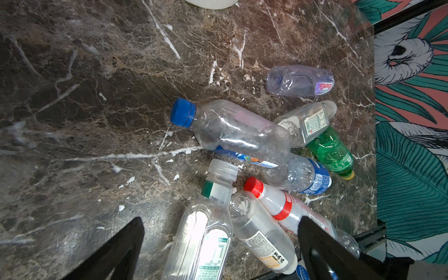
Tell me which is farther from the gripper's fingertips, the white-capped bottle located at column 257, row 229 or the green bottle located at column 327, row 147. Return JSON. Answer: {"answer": "green bottle"}
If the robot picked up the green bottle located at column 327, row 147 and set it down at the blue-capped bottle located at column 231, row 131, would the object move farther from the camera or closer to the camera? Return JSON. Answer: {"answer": "closer"}
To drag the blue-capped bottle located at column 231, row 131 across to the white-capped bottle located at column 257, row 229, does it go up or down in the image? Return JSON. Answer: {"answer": "down"}
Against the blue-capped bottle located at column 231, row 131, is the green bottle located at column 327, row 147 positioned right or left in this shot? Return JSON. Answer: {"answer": "right"}
